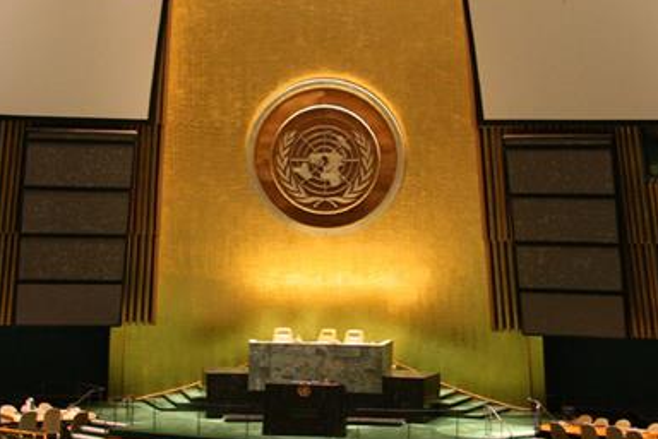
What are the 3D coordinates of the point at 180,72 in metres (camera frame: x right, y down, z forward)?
(-2.72, -2.69, 24.26)

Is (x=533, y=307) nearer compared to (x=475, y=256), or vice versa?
(x=533, y=307)

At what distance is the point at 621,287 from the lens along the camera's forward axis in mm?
19791

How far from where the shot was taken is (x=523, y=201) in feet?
65.8

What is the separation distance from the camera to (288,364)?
22.6 metres

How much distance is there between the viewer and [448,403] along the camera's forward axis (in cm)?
2347

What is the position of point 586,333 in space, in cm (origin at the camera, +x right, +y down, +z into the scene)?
(390, 172, 2008)

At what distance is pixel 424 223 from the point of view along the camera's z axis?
24342mm

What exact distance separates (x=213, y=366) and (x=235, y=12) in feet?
21.4

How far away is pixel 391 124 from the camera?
79.3ft

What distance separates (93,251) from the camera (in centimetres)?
2052

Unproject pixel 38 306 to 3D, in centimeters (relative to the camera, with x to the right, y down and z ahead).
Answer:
(-448, 133, 2041)

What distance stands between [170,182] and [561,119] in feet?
26.8

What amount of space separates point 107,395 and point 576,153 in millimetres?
10058

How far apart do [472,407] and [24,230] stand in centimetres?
852

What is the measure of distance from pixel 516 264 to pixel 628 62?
11.8 ft

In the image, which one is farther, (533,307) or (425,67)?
(425,67)

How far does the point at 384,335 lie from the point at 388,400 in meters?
2.30

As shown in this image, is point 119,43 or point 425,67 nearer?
point 119,43

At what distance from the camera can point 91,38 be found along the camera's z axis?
65.0 ft

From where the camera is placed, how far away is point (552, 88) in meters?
19.2
